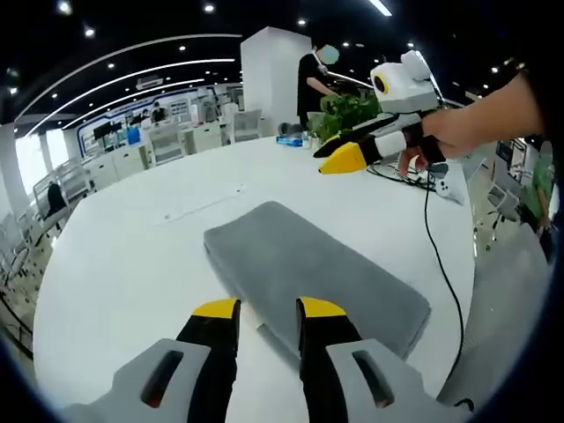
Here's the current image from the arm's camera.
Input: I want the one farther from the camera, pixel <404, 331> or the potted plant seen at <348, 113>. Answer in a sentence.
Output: It's the potted plant seen at <348, 113>.
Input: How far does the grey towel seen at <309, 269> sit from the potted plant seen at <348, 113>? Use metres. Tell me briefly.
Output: About 0.612 metres, straight-line.
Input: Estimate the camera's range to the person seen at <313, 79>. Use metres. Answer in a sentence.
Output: Its depth is about 1.270 metres.
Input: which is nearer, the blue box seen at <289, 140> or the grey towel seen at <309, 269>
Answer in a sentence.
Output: The nearer one is the grey towel.
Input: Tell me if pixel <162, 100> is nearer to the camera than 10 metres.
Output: yes
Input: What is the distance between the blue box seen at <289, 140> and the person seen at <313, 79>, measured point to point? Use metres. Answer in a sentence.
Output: It comes to 0.878 metres.
